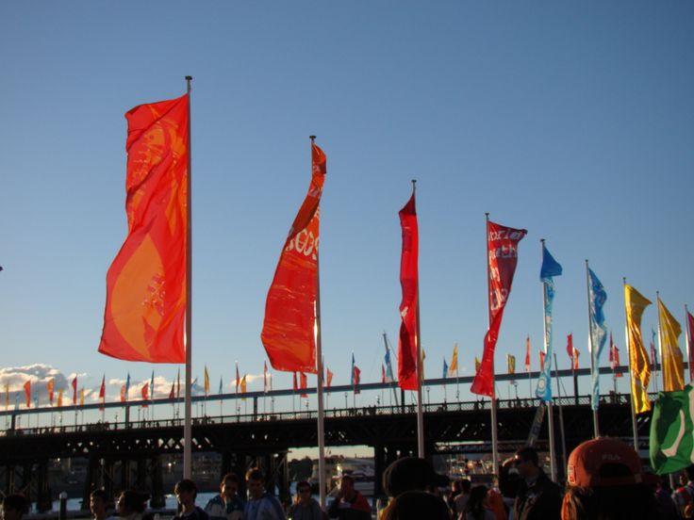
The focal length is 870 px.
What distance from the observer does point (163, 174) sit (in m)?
19.7

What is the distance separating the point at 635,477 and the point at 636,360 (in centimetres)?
3502

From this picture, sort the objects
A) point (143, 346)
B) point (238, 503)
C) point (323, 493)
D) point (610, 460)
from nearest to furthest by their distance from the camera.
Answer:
1. point (610, 460)
2. point (238, 503)
3. point (143, 346)
4. point (323, 493)

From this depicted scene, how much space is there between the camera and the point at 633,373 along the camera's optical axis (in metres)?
37.2

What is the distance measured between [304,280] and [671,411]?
10091 mm

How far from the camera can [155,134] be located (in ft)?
65.4

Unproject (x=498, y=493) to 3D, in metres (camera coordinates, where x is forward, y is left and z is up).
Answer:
(14.29, -2.48, -3.82)

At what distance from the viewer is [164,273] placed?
62.0 feet

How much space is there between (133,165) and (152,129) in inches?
41.1

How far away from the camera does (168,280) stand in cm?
1891

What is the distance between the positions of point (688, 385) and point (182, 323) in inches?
408

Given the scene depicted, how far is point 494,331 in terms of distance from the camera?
93.9ft

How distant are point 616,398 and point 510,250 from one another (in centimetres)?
5061

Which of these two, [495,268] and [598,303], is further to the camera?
[598,303]

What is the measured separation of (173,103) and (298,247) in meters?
4.67

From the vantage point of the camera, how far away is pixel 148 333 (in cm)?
1805

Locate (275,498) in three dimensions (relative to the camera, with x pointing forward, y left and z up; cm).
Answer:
(1197, 98, -328)

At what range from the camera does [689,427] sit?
13.6 m

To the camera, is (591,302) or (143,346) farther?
(591,302)

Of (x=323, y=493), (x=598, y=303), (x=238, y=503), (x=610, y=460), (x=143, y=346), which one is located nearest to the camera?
(x=610, y=460)

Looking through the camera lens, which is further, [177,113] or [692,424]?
[177,113]

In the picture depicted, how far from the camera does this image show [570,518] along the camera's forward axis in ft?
13.7

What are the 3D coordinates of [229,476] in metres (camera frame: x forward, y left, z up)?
(12.84, 1.73, -3.18)
